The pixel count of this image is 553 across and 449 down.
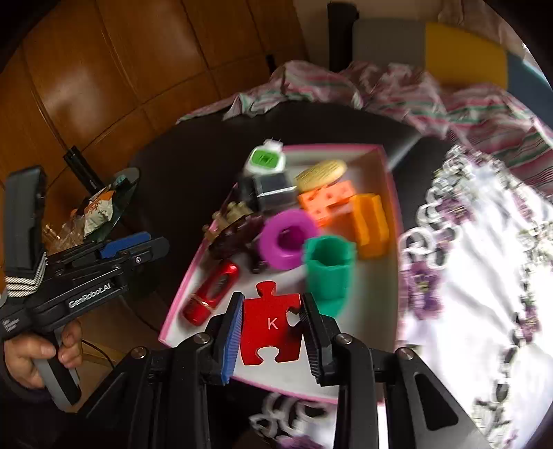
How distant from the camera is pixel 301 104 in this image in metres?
0.514

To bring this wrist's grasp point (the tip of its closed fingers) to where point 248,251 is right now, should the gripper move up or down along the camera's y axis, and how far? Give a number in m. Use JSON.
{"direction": "up", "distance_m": 0.027}

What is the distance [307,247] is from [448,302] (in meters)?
0.150

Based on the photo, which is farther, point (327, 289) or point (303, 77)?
point (303, 77)

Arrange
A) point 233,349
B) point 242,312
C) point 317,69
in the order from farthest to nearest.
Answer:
point 317,69 → point 242,312 → point 233,349

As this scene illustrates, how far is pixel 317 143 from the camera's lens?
352 mm

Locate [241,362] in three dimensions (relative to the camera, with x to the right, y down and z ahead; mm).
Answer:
(-25, 103, 159)

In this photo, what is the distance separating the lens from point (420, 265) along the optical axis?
0.170m

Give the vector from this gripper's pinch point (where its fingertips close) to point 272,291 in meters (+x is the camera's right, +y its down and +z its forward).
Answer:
(-0.001, -0.009, -0.014)

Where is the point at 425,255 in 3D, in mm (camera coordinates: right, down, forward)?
(156, 14, 174)

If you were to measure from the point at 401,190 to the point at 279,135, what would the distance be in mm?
273

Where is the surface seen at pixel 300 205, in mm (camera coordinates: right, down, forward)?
(33, -40, 233)

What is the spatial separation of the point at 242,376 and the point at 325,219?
0.561 feet

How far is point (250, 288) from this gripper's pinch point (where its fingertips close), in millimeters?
77

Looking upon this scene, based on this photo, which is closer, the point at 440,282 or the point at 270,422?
the point at 270,422

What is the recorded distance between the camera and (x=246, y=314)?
0.359 feet

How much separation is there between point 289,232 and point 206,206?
173mm

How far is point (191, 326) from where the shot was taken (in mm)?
187

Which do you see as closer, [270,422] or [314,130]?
[270,422]

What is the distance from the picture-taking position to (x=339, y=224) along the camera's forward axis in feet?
0.723

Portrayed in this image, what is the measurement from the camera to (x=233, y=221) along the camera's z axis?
19.4 centimetres

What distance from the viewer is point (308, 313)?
0.099 m

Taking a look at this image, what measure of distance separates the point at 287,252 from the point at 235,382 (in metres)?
0.129

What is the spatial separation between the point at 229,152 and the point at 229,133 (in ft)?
0.383

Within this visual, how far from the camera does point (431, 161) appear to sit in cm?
25.6

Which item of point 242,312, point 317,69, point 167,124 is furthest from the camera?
point 167,124

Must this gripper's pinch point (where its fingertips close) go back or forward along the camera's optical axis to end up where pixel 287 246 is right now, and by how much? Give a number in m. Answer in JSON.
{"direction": "forward", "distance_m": 0.068}
